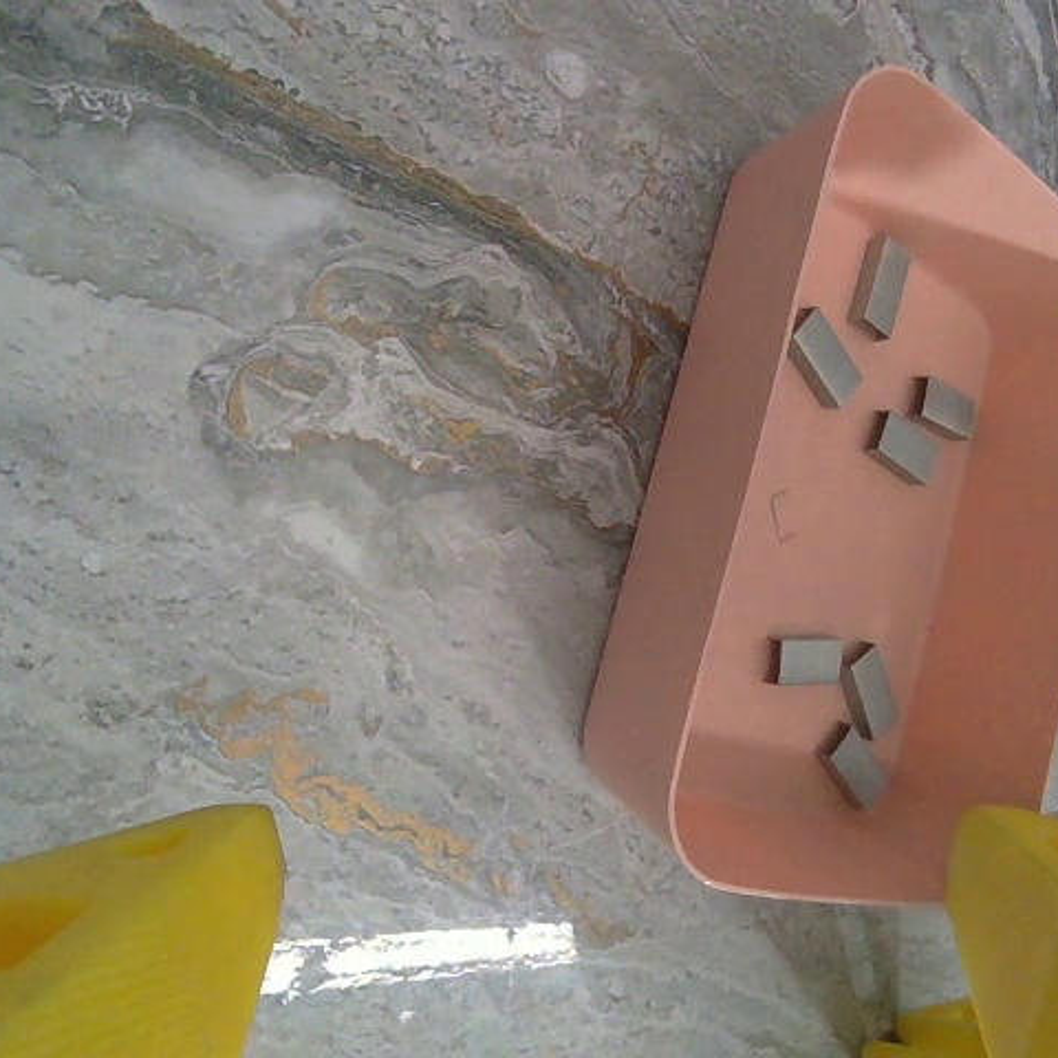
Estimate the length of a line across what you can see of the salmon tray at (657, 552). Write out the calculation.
Actual span ~ 18.3 cm
Edge pixels: (777, 896), (984, 128)
Apparent span = sqrt((984 - 777)**2 + (896 - 128)**2) = 795 px
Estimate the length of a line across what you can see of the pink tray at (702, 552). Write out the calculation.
Actual span ~ 18.3 cm
Edge pixels: (777, 896), (984, 128)
Apparent span = sqrt((984 - 777)**2 + (896 - 128)**2) = 795 px
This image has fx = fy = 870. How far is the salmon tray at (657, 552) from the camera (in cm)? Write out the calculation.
Distance from the camera = focal length * actual span / apparent span = 870 * 18.3 / 795 = 20.0 cm
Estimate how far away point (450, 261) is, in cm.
18.0
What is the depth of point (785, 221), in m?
0.18
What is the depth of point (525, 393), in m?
0.19
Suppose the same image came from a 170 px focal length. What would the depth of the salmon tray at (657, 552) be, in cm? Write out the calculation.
Distance from the camera = focal length * actual span / apparent span = 170 * 18.3 / 795 = 3.9 cm
